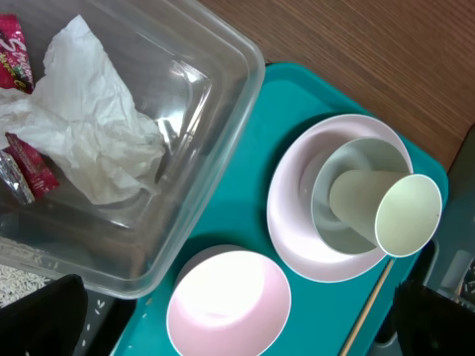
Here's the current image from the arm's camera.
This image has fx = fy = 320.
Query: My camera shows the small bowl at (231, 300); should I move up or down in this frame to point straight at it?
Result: down
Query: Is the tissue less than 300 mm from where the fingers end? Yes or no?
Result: Yes
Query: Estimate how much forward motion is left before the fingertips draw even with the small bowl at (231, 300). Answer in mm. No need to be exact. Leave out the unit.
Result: 175
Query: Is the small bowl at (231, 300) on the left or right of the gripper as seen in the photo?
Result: left
